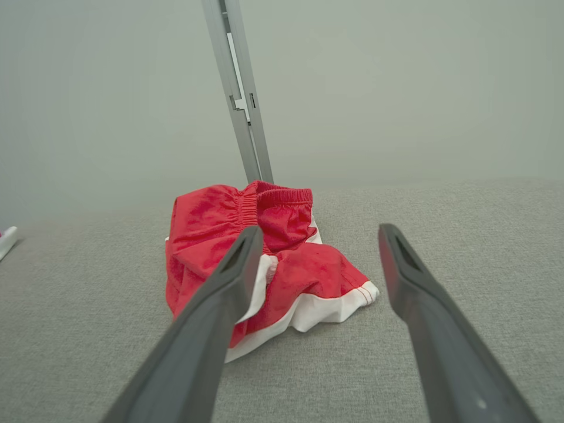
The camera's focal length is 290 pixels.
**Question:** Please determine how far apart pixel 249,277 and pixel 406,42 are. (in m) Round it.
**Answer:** 0.71 meters or so.

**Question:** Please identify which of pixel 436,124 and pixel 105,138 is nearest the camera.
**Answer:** Looks like pixel 436,124.

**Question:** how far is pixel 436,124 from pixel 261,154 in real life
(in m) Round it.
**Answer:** About 0.45 meters.

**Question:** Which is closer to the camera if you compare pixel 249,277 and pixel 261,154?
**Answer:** That would be pixel 249,277.

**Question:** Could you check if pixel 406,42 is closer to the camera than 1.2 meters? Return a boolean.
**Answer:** true

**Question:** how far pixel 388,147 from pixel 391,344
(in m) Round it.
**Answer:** My estimate is 0.61 meters.

